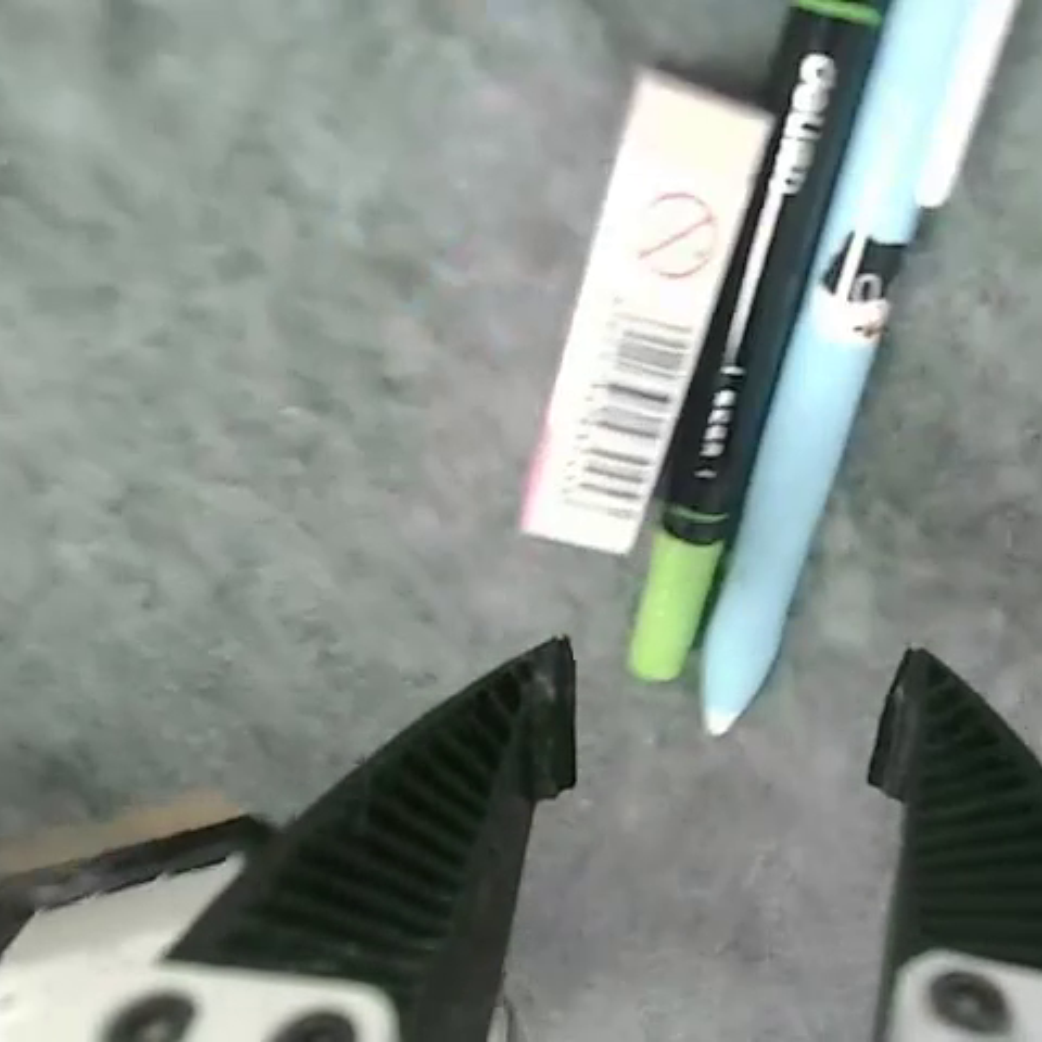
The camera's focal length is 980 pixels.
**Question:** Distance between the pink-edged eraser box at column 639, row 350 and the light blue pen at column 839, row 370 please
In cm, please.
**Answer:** around 2.7 cm

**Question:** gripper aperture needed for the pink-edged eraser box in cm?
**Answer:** around 1.6 cm

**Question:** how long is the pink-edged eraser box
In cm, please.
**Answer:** around 5.8 cm

